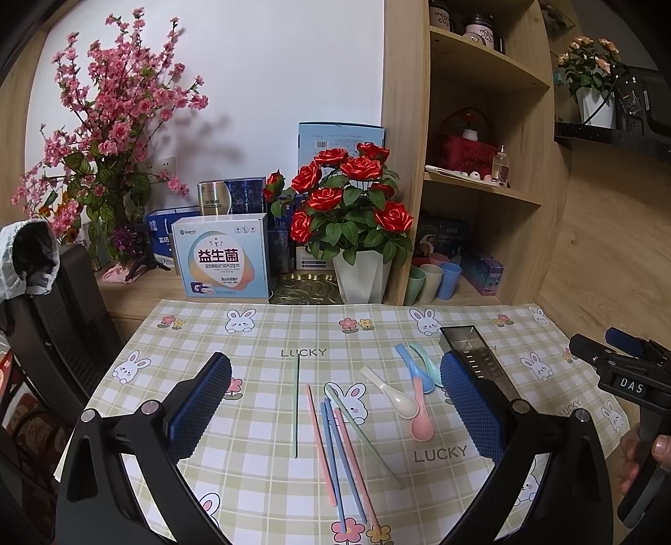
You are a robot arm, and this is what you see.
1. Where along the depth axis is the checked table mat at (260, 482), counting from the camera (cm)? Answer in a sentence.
The checked table mat at (260, 482) has a depth from the camera of 26.1 centimetres.
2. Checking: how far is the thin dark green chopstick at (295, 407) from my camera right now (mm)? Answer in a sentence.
The distance between the lens and the thin dark green chopstick at (295, 407) is 389 millimetres.
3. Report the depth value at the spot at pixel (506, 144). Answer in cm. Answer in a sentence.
Looking through the camera, the spot at pixel (506, 144) is about 65.1 centimetres away.
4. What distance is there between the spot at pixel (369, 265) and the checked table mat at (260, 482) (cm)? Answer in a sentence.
Measured point to point, the spot at pixel (369, 265) and the checked table mat at (260, 482) are 50.3 centimetres apart.
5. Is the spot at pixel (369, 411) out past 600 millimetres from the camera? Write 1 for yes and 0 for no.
0
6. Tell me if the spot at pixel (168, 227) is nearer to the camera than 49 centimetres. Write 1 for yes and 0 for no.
0
